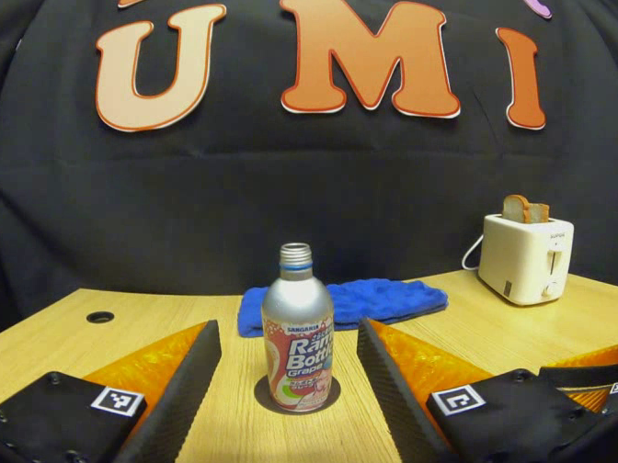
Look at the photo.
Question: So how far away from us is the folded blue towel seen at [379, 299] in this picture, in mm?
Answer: Approximately 464mm.

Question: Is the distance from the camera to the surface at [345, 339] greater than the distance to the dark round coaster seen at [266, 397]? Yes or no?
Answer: Yes.

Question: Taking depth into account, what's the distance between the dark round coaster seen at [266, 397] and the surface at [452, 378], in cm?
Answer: Approximately 24.3cm.

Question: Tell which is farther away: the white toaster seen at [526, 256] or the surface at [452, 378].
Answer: The white toaster seen at [526, 256].

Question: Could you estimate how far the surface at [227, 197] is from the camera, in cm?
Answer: Approximately 48.7cm.

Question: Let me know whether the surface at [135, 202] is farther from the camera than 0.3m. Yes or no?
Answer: Yes.

